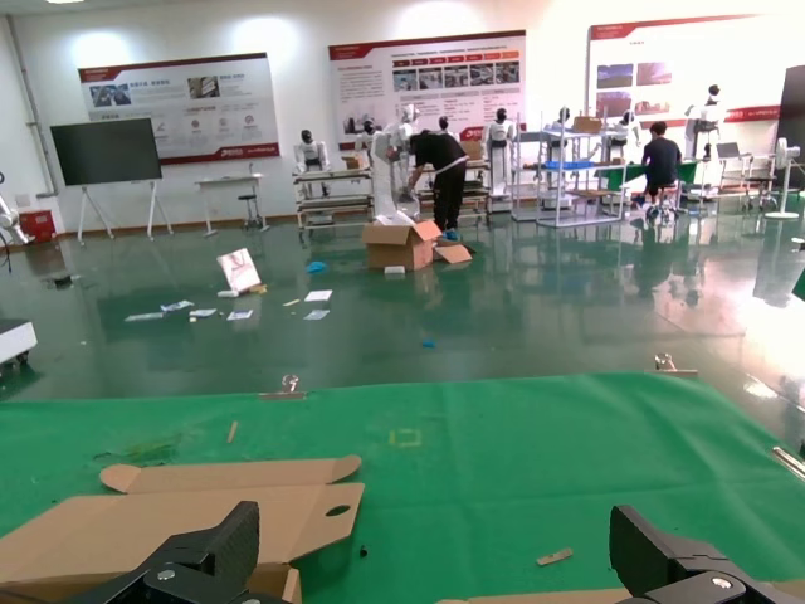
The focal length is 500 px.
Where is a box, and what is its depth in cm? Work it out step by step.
Position in the image: (395, 244)
Edges: (368, 247), (432, 244)
Span in pixels = √((432 - 368)² + (247 - 244)²) = 64 px
Real span ≈ 62.2 cm
Distance from the camera = focal length · real span / span in pixels = 500 · 62.2 / 64 = 485.9 cm
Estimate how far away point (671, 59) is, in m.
5.565
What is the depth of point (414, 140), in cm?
534.0
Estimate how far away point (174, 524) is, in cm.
47.3
